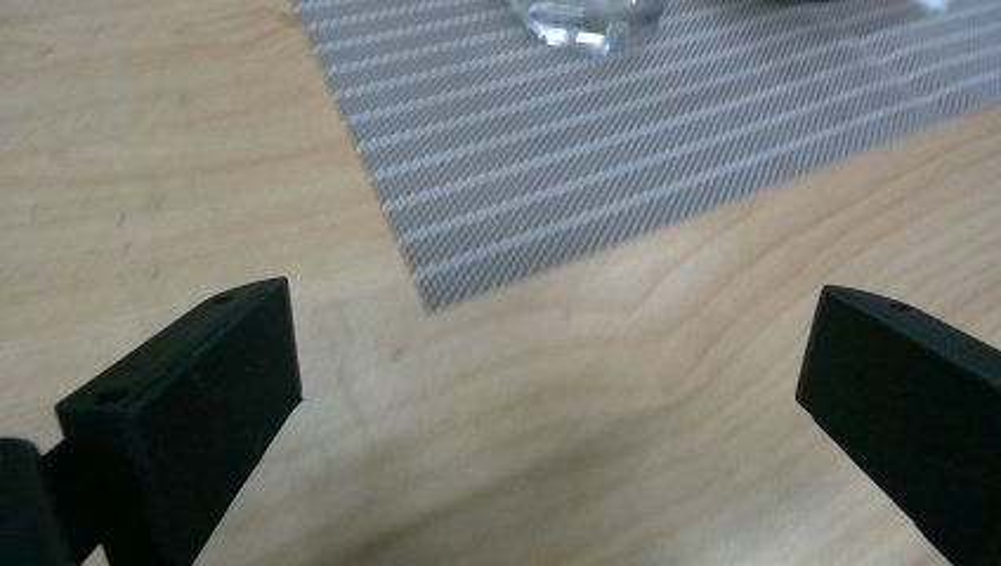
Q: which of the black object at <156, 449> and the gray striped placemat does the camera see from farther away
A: the gray striped placemat
